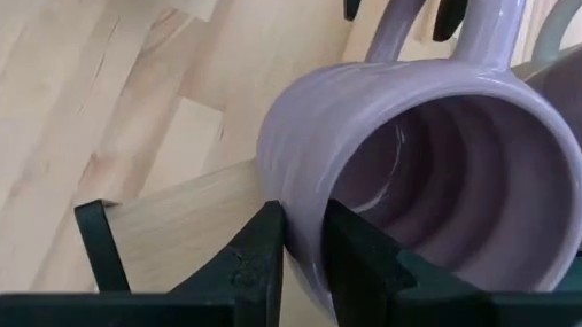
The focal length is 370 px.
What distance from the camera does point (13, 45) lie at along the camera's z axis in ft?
0.986

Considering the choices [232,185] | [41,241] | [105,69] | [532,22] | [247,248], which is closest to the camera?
[247,248]

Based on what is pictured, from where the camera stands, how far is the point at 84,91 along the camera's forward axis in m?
0.311

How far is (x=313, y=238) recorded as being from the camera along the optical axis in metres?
0.096

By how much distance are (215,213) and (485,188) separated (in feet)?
0.395

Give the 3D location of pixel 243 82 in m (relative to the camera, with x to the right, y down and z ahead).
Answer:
(-0.045, -0.078, 0.351)

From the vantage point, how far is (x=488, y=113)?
12.0 cm

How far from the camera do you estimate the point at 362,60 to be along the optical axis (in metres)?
0.387

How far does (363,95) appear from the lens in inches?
3.78

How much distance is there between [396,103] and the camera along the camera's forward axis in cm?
8.9

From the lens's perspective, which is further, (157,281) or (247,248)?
(157,281)

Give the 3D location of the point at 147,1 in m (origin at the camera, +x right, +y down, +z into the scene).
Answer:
(-0.135, -0.153, 0.337)

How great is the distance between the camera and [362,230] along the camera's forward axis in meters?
0.085

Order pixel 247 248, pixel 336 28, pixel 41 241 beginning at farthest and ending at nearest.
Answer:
pixel 336 28 > pixel 41 241 > pixel 247 248

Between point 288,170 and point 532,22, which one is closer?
point 288,170

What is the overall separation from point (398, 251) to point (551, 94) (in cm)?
16.6

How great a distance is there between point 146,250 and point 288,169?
0.105m

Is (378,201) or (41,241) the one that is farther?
(41,241)

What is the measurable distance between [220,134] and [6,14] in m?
0.213

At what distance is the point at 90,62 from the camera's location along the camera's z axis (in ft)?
1.036

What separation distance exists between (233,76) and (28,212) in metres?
0.209

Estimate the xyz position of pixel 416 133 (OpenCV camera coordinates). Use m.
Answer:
(0.051, -0.012, 0.155)
